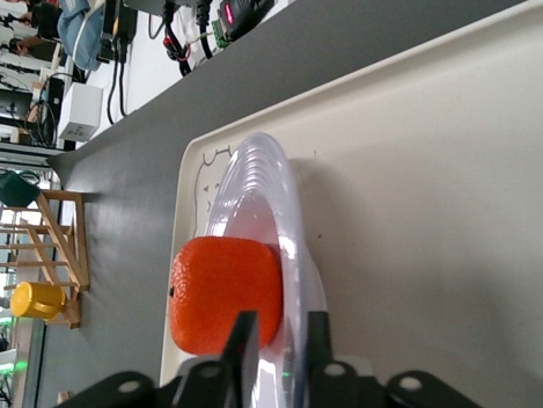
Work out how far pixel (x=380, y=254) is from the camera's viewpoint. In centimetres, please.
~20.9 cm.
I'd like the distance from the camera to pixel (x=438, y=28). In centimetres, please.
~19.2 cm.
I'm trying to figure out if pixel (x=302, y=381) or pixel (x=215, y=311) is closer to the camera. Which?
Pixel (x=302, y=381).
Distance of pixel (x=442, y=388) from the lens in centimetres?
~10.8 cm.
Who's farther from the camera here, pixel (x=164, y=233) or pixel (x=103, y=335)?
Pixel (x=103, y=335).
